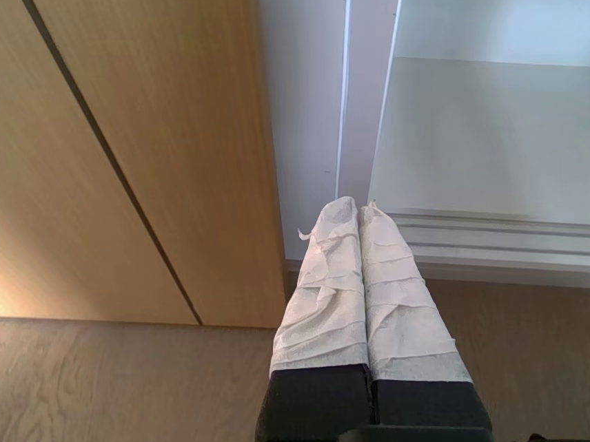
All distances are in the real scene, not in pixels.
dist the spot at pixel (163,261) to the spot at pixel (105,53)? No need to be exact. Spell it out.

three hundred seventeen millimetres

nearer the camera? the spot at pixel (40,235) or the spot at pixel (18,423)

the spot at pixel (40,235)

I'd like to know which is nearer the camera: the spot at pixel (105,53) or the spot at pixel (133,310).

the spot at pixel (105,53)

Could you check if the spot at pixel (94,375) is closer to the camera than 340 millimetres?

nope

Need depth of the spot at pixel (163,261) from the camera. No need to be exact. Spell it out.

six hundred seven millimetres

Distance from the spot at pixel (40,235) to the spot at pixel (133,310)? No need to be exact. Spell it out.

two hundred twenty-seven millimetres

